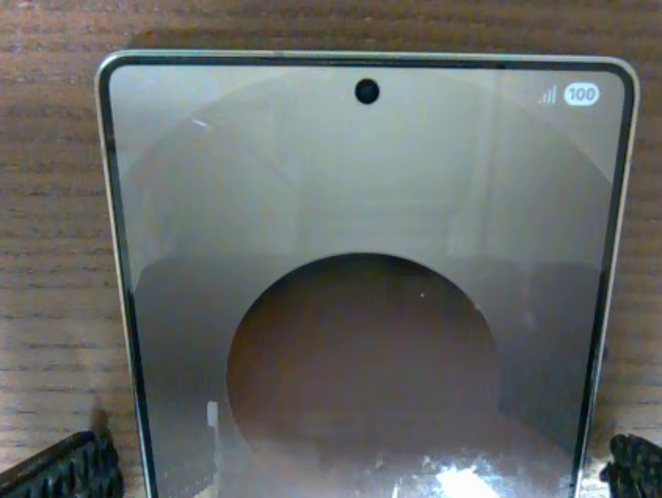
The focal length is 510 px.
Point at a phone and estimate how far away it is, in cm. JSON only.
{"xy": [369, 197], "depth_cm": 7.7}
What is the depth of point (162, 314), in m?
0.081
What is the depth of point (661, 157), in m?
0.085
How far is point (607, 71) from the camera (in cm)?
7.1
